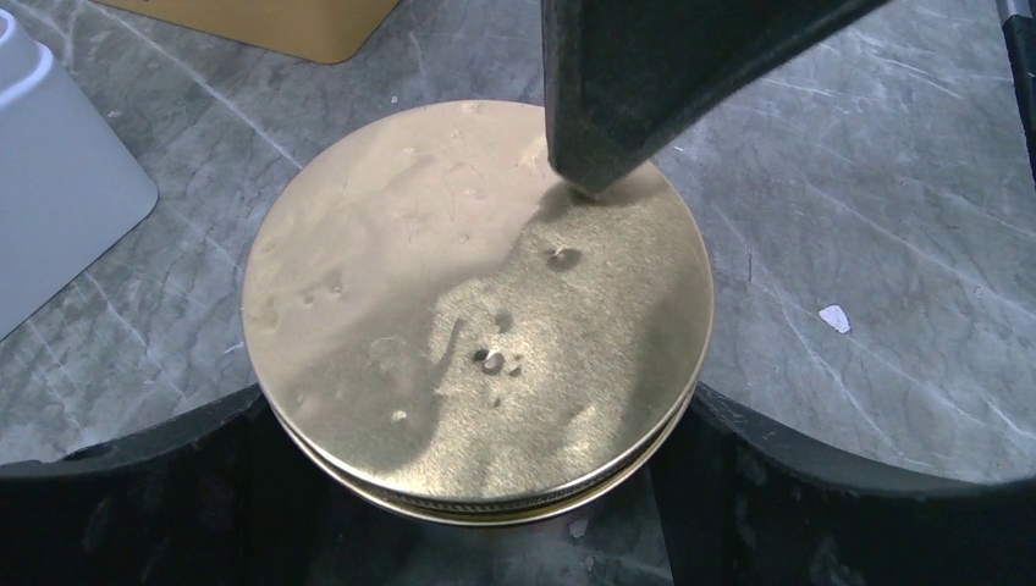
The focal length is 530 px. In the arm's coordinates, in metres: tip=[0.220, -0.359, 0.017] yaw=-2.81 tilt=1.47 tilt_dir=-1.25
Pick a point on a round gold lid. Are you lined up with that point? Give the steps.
Round gold lid: at (477, 308)
Spot straight below the gripper: (495, 358)
Offset right in the image: about -0.002 m
Offset up in the image: about -0.021 m, after correcting for the viewing angle (in raw pixels, the point is above the landing spot)
Image right, in the arm's axes = (cos(yaw), sin(yaw)) = (cos(-2.81), sin(-2.81)) = (-0.946, -0.326)
Image up, in the arm's axes = (-sin(yaw), cos(yaw)) = (0.326, -0.946)
Move = offset right * image right + offset up * image up = -0.002 * (-0.946, -0.326) + (-0.021) * (0.326, -0.946) = (-0.005, 0.021) m
Goal = tip + move = (0.220, -0.359) + (-0.005, 0.021) = (0.215, -0.338) m
Distance to move = sqrt((-0.005)^2 + 0.021^2) = 0.022 m
Lined up (within 0.02 m)? 0.022 >= 0.02, so no
